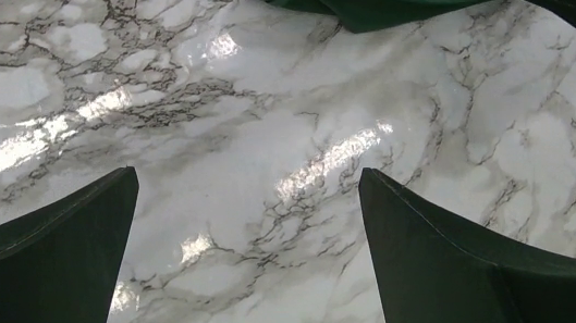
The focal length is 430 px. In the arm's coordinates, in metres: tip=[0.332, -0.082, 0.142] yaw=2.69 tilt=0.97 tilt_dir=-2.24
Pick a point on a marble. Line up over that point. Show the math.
Marble: at (92, 38)
Going straight down, the gripper lands at: (195, 165)
Gap right in the image ≈ -0.063 m
Gap up in the image ≈ 0.076 m
Image right, in the arm's axes = (cos(yaw), sin(yaw)) = (cos(2.69), sin(2.69)) = (-0.900, 0.436)
Image up, in the arm's axes = (-sin(yaw), cos(yaw)) = (-0.436, -0.900)
Move = gap right × image right + gap up × image up = -0.063 × (-0.900, 0.436) + 0.076 × (-0.436, -0.900) = (0.024, -0.096) m
New position = tip + move = (0.332, -0.082) + (0.024, -0.096) = (0.356, -0.178) m
Distance to move = √(0.024² + (-0.096)²) = 0.099 m
Already lined up (within 0.02 m)? 0.099 ≥ 0.02, so no
